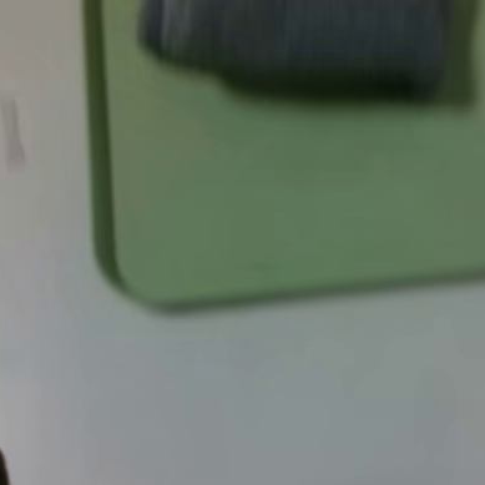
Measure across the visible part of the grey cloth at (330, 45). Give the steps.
Physical span ≈ 16.1 cm
Opposite edges: (147, 45), (448, 45)
Apparent span = 448 - 147 = 301 px
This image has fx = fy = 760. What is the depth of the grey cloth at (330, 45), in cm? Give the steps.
Depth = focal length * physical span / apparent span = 760 * 16.1 / 301 = 40.7 cm
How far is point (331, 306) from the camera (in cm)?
39.5
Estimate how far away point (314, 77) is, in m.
0.416
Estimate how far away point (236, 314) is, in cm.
39.4
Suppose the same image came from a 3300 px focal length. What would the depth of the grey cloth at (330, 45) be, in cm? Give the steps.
Depth = focal length * physical span / apparent span = 3300 * 16.1 / 301 = 176.5 cm
